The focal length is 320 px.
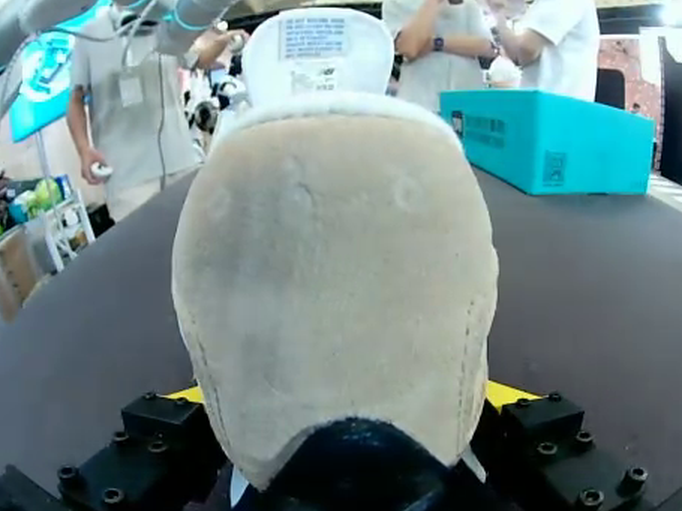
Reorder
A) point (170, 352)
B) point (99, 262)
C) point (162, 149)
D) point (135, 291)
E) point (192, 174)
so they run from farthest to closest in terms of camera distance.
1. point (162, 149)
2. point (192, 174)
3. point (99, 262)
4. point (135, 291)
5. point (170, 352)

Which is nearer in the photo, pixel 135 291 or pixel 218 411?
pixel 218 411

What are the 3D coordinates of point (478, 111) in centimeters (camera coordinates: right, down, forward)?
(22.9, -24.5, 45.6)

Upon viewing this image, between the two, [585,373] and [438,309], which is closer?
[438,309]

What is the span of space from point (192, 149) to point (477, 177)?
984mm

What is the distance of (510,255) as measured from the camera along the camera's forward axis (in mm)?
230

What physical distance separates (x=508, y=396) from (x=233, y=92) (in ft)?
10.419

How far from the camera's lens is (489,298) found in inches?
2.51

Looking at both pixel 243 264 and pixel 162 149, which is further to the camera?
pixel 162 149

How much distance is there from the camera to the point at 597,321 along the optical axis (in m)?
0.147

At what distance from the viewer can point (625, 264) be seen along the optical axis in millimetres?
193

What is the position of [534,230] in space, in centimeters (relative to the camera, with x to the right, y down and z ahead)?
(18.9, -2.7, 26.8)

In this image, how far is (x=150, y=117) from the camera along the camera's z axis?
83.2cm

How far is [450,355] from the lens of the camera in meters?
0.059

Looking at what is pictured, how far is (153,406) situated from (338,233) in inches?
2.82

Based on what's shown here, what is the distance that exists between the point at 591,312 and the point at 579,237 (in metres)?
0.127

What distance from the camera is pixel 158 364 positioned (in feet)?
0.520

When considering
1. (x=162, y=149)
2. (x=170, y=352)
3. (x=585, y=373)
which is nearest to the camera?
(x=585, y=373)

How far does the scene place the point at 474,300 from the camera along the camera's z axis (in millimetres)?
61

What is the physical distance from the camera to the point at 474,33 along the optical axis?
0.826 meters

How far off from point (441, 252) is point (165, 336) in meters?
0.192

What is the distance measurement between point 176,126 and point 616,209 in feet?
3.915

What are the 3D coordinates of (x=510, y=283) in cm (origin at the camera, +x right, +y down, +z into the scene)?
(11.7, 1.9, 19.6)
